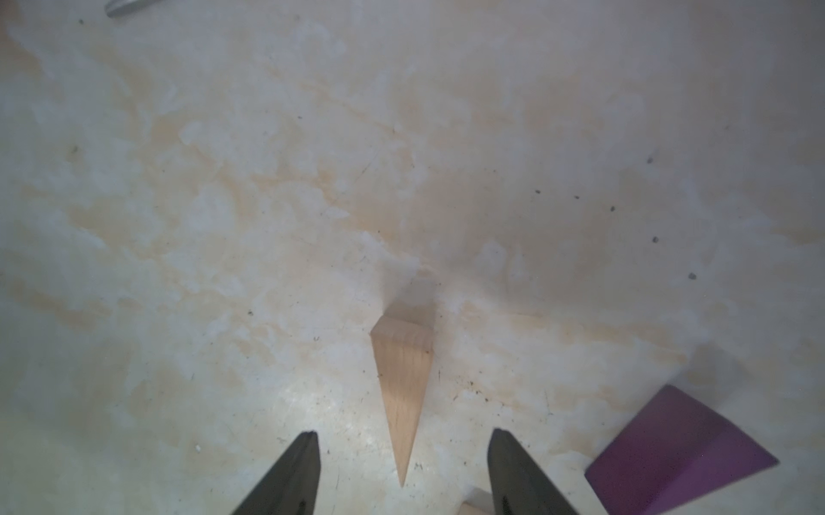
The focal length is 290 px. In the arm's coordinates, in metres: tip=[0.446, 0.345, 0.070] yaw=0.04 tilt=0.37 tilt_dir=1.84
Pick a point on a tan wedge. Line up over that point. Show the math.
Tan wedge: at (401, 379)
Going straight down, the gripper lands at: (414, 385)
Gap right in the image ≈ -0.006 m
Gap up in the image ≈ 0.002 m
Image right, in the arm's axes = (cos(yaw), sin(yaw)) = (cos(0.04), sin(0.04)) = (0.999, 0.040)
Image up, in the arm's axes = (-sin(yaw), cos(yaw)) = (-0.040, 0.999)
Move = gap right × image right + gap up × image up = -0.006 × (0.999, 0.040) + 0.002 × (-0.040, 0.999) = (-0.006, 0.002) m
New position = tip + move = (0.446, 0.345) + (-0.006, 0.002) = (0.440, 0.347) m
Length of the move = √((-0.006)² + 0.002²) = 0.006 m
Lined up to begin with (within 0.02 m)? 0.006 < 0.02, so yes
